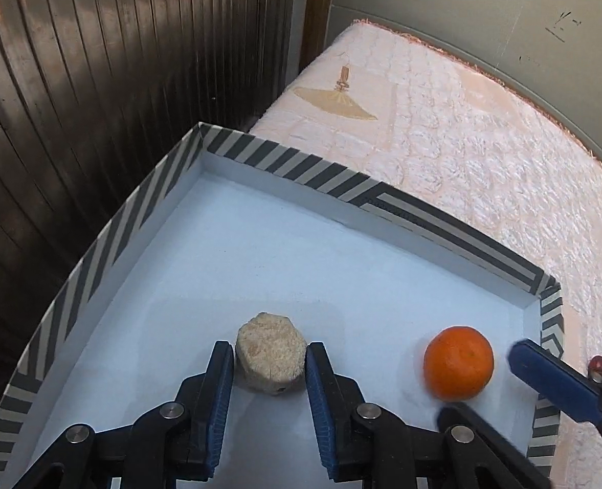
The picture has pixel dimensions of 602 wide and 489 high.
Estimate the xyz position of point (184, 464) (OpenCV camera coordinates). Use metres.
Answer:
(-0.027, 0.052, 0.058)

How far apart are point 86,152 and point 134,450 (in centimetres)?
26.1

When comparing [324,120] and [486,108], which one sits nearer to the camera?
[324,120]

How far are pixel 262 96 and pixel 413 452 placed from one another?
60.5 centimetres

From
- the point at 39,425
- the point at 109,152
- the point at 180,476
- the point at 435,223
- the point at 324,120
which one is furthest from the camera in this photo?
the point at 109,152

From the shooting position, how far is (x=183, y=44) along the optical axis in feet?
0.94

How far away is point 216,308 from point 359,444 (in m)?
0.09

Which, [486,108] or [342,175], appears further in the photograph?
[486,108]

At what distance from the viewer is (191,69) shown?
32.4 centimetres

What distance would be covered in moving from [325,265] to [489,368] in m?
0.09

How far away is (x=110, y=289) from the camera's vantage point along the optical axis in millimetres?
123

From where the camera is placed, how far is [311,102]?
0.25 meters

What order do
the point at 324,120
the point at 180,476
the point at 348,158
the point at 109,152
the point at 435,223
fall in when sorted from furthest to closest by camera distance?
the point at 109,152 > the point at 324,120 > the point at 348,158 > the point at 435,223 > the point at 180,476

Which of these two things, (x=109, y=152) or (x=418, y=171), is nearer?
(x=418, y=171)

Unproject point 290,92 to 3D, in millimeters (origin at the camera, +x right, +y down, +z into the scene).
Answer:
(-6, -133, 253)

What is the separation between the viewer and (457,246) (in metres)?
0.15

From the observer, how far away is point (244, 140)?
15.3cm

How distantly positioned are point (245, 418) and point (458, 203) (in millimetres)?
192

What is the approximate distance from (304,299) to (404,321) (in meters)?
0.05

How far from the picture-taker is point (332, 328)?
0.459ft

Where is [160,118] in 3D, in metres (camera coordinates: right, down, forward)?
(-0.152, -0.146, 0.311)

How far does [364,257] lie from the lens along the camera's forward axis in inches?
6.44

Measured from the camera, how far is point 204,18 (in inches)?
11.52
